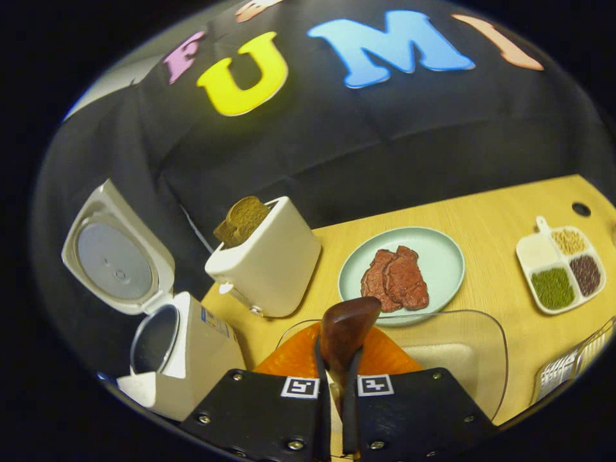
Prompt: Let me know the depth of the surface at (312, 259). Measure in centimetres.
Response: 40.9 centimetres, roughly.

Prompt: checking depth order, the surface at (351, 171) or the surface at (507, 280) nearer the camera?
Response: The surface at (507, 280) is closest.

Prompt: Please determine how far apart the surface at (478, 212) and the surface at (351, 171) are. Measure in centimetres.
Response: The distance is about 31.9 centimetres.

Prompt: distance from camera to the surface at (317, 114) in centimetres?
Response: I'd estimate 42.6 centimetres.

Prompt: What's the distance to the surface at (475, 285) from the camera position in centimetres?
Response: Approximately 20.7 centimetres.

